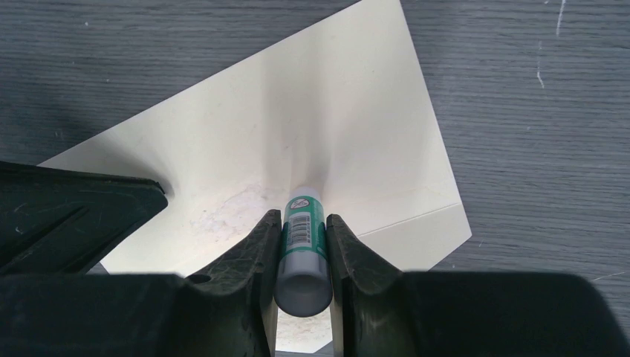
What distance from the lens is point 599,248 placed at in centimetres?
17.2

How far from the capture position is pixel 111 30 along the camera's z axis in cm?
15.0

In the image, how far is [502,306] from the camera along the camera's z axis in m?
0.032

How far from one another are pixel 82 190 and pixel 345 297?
0.134 metres

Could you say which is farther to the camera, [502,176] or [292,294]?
[502,176]

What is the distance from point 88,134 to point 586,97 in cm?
24.6

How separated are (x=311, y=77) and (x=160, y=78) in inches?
2.93

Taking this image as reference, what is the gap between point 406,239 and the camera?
18.0cm

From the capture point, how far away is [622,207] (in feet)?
0.529

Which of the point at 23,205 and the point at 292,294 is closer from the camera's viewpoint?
the point at 292,294

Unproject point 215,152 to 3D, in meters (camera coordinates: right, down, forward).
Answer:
(-0.050, -0.016, 0.169)

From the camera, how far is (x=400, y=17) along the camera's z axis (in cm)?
13.7

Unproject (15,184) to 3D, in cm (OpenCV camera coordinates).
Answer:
(-11.9, 0.1, 12.8)

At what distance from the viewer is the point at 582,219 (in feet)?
0.544

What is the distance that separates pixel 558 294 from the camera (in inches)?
1.29

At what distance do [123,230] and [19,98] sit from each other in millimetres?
90

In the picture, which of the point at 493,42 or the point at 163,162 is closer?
the point at 493,42

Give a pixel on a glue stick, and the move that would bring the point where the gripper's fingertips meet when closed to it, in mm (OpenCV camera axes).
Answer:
(302, 256), offset (0, 7, -40)
